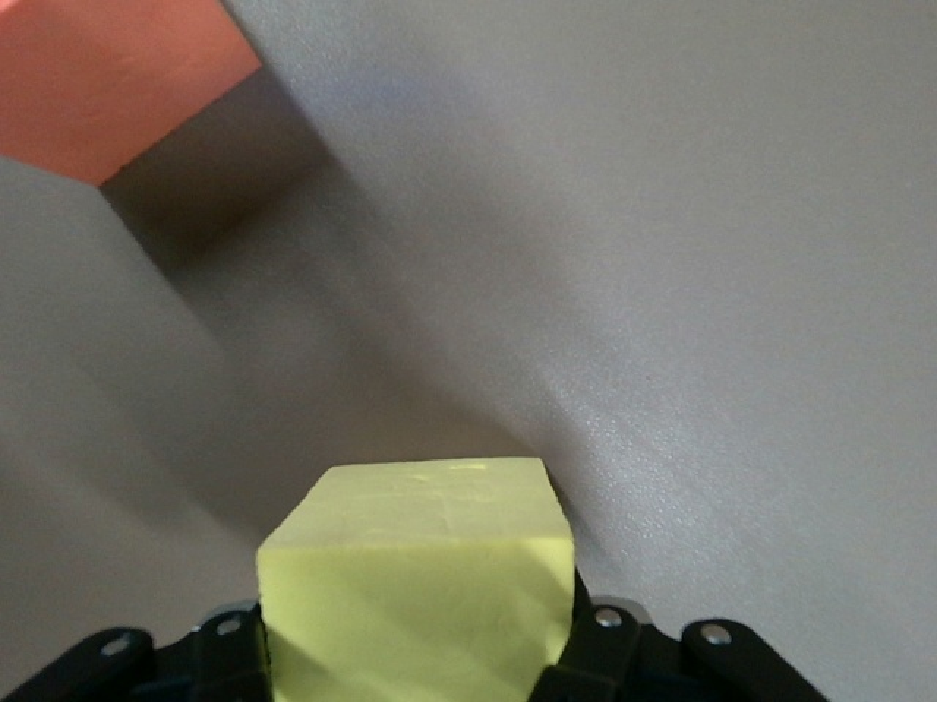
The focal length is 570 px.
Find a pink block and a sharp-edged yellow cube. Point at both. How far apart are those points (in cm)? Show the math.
Pink block: pixel (103, 76), depth: about 12.5 cm
Sharp-edged yellow cube: pixel (417, 578), depth: about 11.0 cm
Gap across the image: about 12.8 cm
Depth gap = 12.5 - 11.0 = 1.5 cm
Total distance = sqrt(gap across the image^2 + depth gap^2) = sqrt(12.8^2 + 1.5^2) = 12.9 cm
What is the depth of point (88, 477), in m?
0.168
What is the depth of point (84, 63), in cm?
11.9
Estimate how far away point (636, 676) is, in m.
0.101
